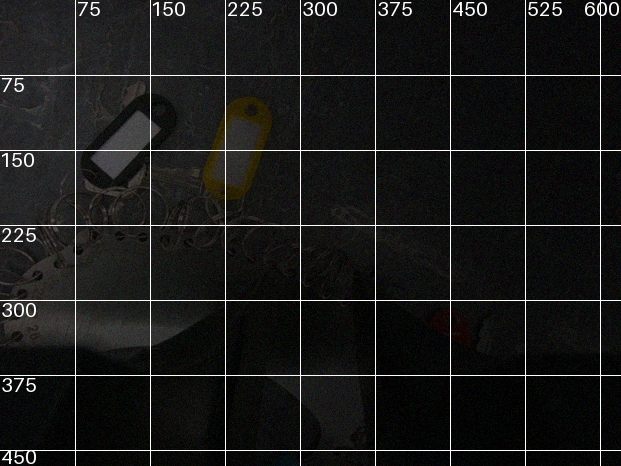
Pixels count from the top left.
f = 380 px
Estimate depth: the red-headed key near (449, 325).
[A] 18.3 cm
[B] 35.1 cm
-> A
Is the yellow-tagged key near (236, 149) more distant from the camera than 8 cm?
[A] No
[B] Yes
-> B
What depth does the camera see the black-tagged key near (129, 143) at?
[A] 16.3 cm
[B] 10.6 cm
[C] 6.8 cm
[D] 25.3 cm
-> A
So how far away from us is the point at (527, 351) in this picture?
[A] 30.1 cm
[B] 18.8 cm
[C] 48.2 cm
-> B
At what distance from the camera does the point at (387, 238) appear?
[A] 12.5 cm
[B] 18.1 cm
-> B
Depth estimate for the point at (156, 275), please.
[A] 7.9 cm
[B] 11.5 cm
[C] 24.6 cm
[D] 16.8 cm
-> D
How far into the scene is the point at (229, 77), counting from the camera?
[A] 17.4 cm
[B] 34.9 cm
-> A
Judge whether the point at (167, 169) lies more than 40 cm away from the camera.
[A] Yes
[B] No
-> B
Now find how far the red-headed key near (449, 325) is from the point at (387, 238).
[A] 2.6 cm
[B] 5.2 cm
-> B
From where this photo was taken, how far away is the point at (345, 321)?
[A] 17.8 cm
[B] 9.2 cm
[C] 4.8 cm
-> A
